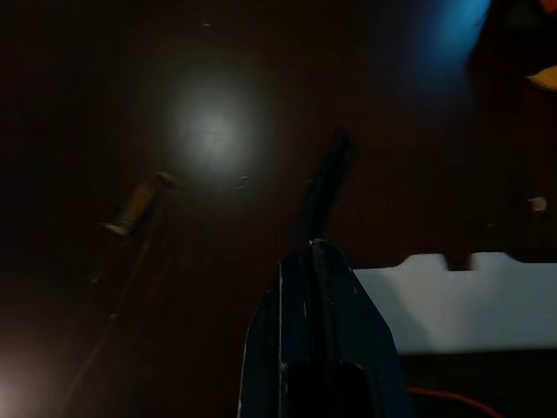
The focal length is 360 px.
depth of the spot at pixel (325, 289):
8.0cm
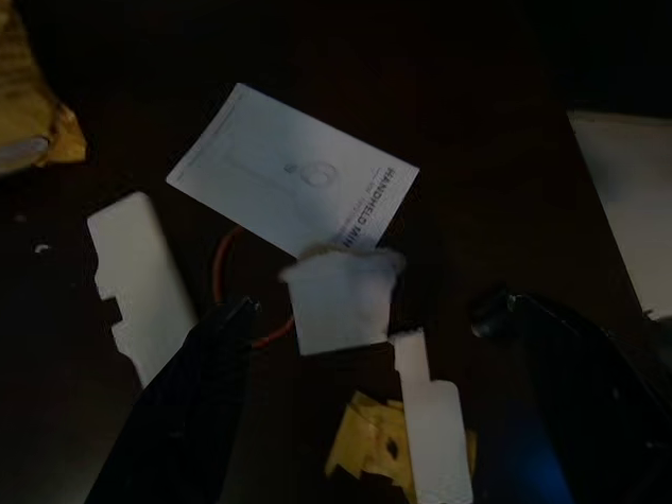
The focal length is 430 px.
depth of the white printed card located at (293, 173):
19.6cm
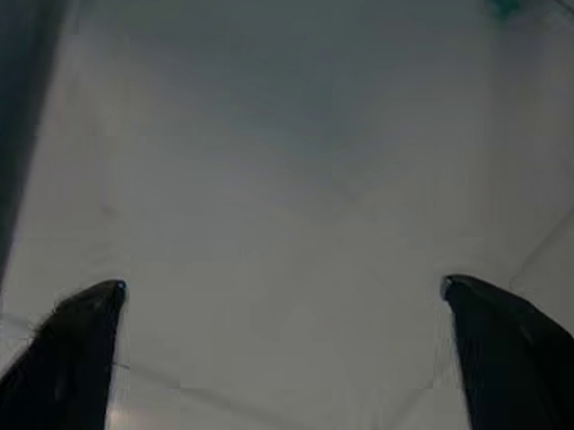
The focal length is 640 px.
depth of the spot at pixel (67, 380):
7.7cm
